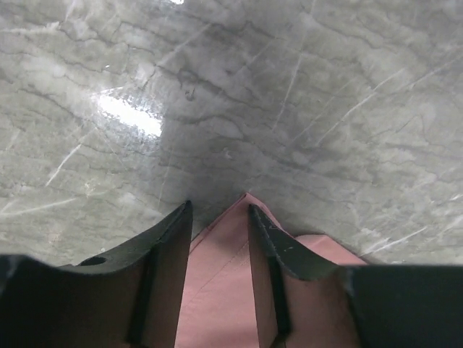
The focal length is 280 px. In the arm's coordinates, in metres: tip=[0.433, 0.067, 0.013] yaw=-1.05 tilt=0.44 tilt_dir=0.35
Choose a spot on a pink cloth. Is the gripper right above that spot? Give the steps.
Pink cloth: pixel (218, 312)
Going straight down, the gripper lands at: (219, 206)
Error right in the image ≈ -0.002 m
Error up in the image ≈ -0.084 m
Image right, in the arm's axes = (cos(yaw), sin(yaw)) = (cos(-1.05), sin(-1.05)) = (0.498, -0.867)
Image up, in the arm's axes = (-sin(yaw), cos(yaw)) = (0.867, 0.498)
Move = error right × image right + error up × image up = -0.002 × (0.498, -0.867) + (-0.084) × (0.867, 0.498) = (-0.074, -0.040) m
Target = tip + move = (0.433, 0.067) + (-0.074, -0.040) = (0.359, 0.027) m
Length of the move = √((-0.074)² + (-0.040)²) = 0.084 m
Lined up (within 0.02 m)? 0.084 ≥ 0.02, so no
